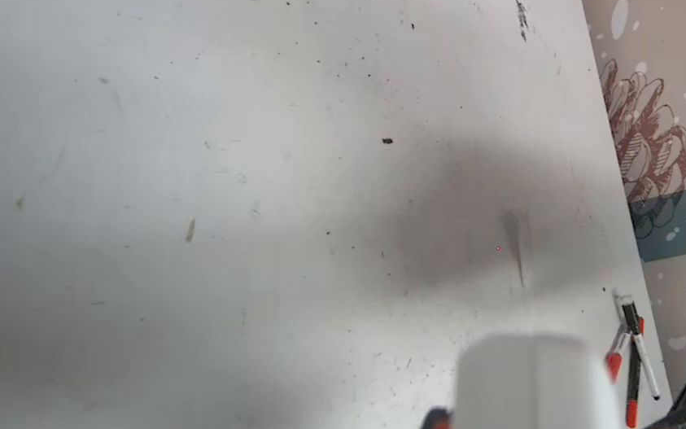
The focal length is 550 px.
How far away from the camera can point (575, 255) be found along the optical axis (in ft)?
1.70

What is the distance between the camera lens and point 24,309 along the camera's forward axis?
188 mm

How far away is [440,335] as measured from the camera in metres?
0.33

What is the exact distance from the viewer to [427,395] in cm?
31.0

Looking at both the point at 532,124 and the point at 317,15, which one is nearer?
the point at 317,15

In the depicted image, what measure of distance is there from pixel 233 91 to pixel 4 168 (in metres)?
0.09

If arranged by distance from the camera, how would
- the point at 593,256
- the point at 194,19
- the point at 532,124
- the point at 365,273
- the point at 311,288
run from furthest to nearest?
the point at 593,256, the point at 532,124, the point at 365,273, the point at 311,288, the point at 194,19

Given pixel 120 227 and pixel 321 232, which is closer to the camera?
pixel 120 227

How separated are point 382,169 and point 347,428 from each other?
121mm

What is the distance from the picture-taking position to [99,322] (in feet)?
0.66

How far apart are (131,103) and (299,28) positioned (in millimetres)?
97

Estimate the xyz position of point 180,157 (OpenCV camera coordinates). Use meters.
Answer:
(-0.056, -0.022, 0.227)

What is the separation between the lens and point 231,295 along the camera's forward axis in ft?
0.77

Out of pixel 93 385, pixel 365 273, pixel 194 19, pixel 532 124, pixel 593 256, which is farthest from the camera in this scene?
pixel 593 256

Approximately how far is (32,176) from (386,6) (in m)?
0.22

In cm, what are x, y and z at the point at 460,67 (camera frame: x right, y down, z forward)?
(8.9, -10.5, 40.8)

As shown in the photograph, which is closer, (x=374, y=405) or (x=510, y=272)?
(x=374, y=405)

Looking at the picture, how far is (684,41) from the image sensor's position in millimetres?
707

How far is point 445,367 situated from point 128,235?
187mm

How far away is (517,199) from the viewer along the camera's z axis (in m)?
0.44

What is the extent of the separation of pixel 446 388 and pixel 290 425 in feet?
0.37

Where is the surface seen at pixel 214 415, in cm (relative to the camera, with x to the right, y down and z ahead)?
(-3.9, 6.2, 22.2)

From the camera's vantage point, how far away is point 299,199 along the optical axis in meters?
0.27
